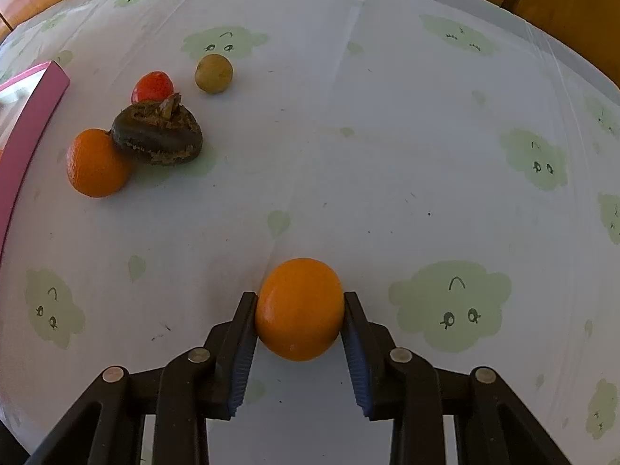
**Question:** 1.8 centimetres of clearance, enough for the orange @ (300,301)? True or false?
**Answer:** False.

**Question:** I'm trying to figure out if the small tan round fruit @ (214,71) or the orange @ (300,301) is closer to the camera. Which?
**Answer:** The orange.

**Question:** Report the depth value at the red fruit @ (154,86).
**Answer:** 14.5 centimetres.

